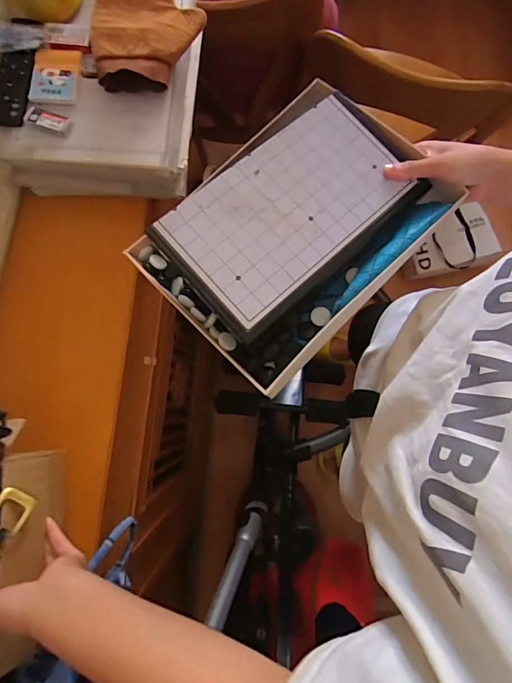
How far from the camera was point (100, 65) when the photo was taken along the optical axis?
53.1cm

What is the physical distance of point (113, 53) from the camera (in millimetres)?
531

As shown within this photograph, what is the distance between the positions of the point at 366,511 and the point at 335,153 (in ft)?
1.194

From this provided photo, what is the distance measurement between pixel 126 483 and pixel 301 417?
1.868ft

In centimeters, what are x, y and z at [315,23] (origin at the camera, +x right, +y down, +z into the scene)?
(12.0, -63.7, 72.4)

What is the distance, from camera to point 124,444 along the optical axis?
2.813 ft

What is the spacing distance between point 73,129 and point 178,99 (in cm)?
16.1

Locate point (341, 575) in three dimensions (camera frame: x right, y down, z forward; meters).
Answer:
(0.171, 0.433, 0.862)

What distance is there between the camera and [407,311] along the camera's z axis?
554mm

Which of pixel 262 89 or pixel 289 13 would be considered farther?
pixel 262 89

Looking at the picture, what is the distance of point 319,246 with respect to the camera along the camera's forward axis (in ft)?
1.304

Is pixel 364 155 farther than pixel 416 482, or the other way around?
pixel 364 155

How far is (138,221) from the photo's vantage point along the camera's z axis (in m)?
0.796

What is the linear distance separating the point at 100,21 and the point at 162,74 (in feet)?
0.449

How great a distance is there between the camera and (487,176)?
38.8cm

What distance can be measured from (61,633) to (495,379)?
1.279ft

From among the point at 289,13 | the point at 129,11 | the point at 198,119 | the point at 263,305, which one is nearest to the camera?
the point at 263,305

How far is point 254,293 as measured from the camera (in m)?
0.385

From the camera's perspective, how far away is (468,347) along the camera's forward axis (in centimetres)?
30.1

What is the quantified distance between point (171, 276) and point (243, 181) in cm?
13.0

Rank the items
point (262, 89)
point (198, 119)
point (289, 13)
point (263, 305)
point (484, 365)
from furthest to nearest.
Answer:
point (198, 119) > point (262, 89) > point (289, 13) > point (263, 305) > point (484, 365)

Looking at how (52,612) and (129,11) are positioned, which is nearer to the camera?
(52,612)

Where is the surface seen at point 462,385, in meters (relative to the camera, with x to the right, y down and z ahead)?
(0.149, 0.027, 0.294)
